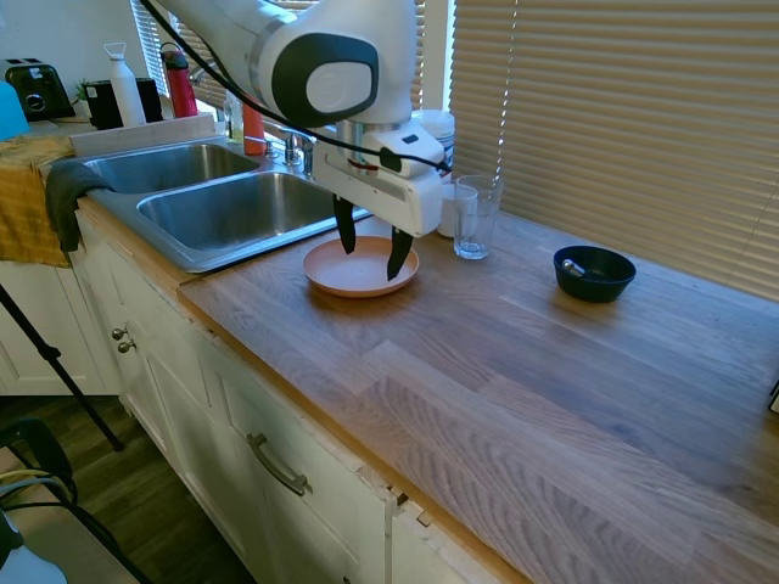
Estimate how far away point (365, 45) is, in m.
0.44
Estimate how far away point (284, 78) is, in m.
0.42
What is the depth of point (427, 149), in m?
0.52
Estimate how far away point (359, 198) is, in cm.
60.5
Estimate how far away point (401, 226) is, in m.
0.57
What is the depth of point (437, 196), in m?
0.55
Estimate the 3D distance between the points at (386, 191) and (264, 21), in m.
0.21
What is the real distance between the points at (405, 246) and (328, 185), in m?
0.13
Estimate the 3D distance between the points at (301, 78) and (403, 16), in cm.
12.6
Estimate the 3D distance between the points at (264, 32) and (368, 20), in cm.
9.5
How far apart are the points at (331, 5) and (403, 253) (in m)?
0.30
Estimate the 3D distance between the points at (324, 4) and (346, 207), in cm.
26.0
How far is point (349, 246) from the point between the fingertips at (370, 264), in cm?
4.2
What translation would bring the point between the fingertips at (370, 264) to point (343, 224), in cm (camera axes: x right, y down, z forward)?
-3.7, -5.5, -1.7
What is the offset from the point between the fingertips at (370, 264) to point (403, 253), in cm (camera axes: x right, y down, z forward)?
4.5, -1.1, -5.4
